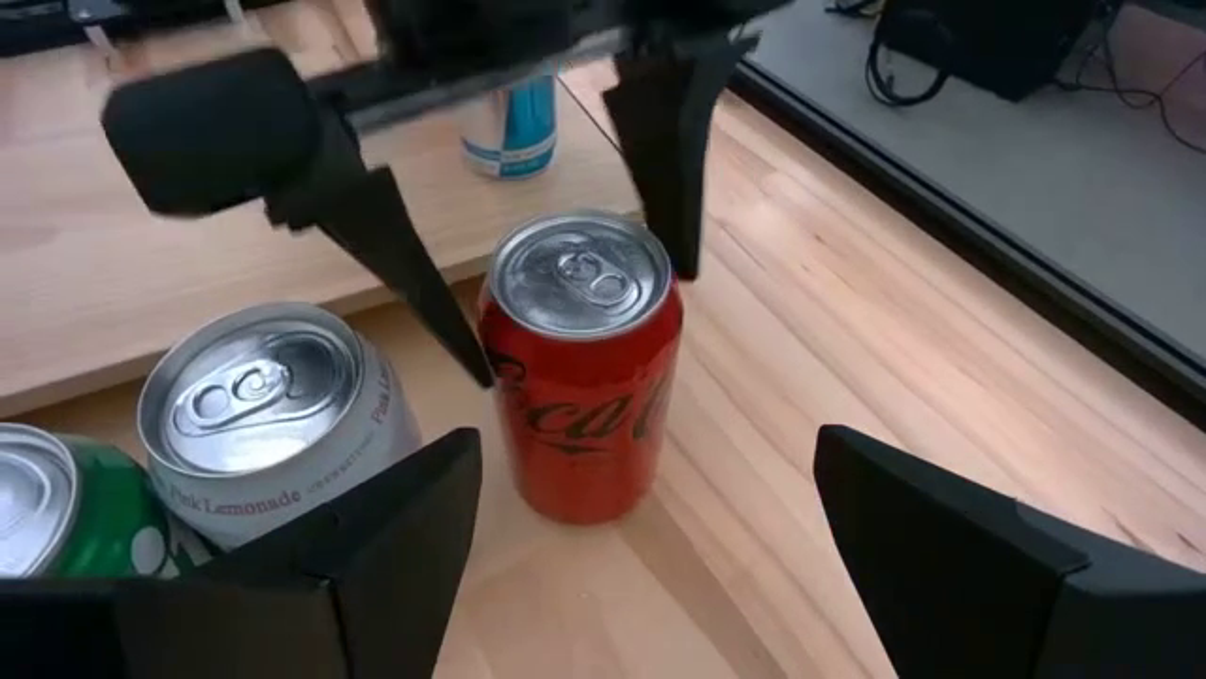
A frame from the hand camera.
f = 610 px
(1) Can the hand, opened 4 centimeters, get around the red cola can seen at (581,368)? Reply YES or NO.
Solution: NO
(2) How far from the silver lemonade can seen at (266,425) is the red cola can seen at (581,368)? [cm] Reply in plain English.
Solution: My estimate is 8.0 centimeters.
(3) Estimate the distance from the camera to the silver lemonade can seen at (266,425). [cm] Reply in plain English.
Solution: Approximately 14.8 centimeters.
